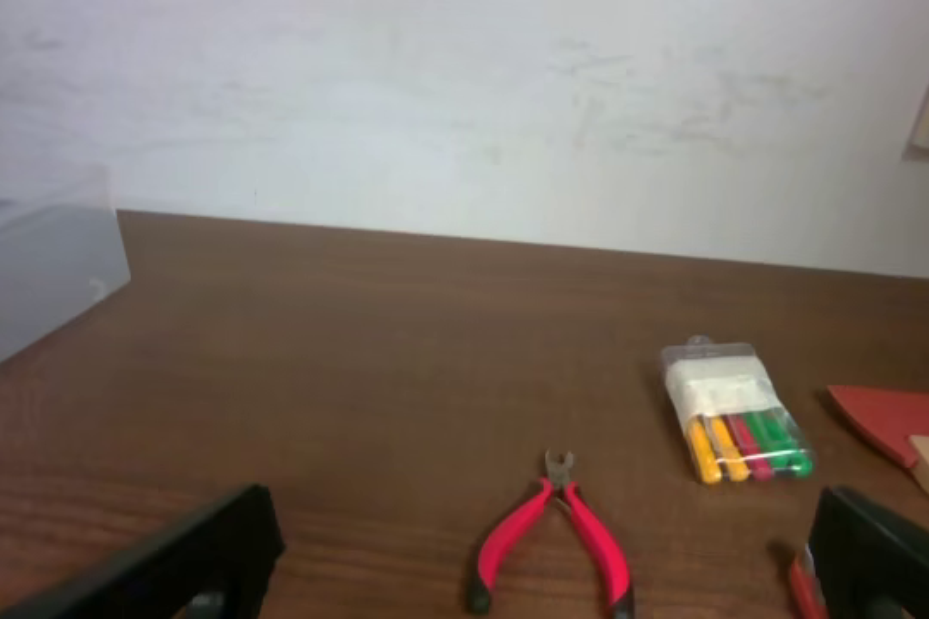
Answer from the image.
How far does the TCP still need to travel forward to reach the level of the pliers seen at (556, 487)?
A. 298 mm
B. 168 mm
B
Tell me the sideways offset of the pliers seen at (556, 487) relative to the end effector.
Right 9 mm.
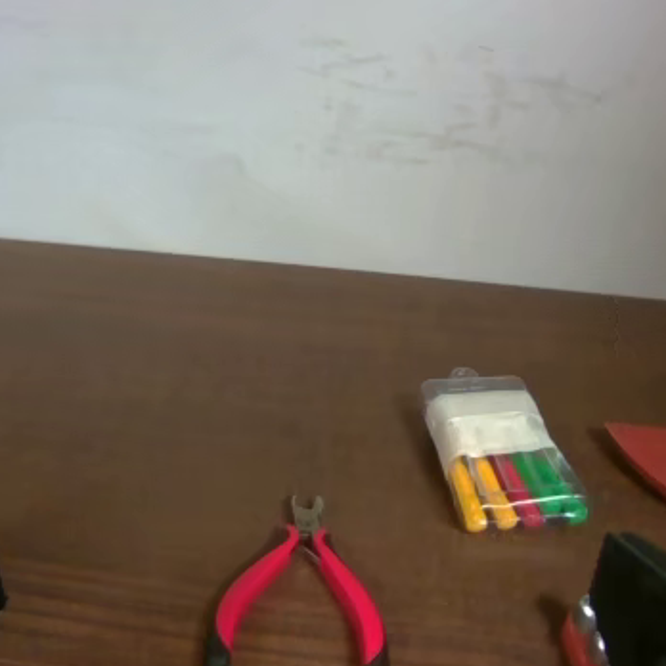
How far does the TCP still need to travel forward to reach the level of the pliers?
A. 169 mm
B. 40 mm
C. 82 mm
A
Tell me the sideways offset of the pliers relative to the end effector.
Right 7 mm.
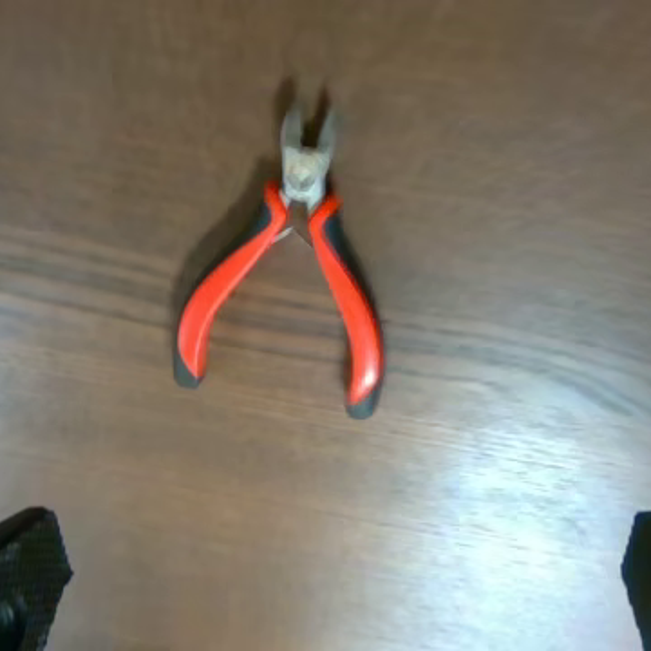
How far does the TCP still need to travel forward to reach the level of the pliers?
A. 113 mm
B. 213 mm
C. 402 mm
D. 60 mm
A
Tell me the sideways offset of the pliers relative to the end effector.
Left 11 mm.
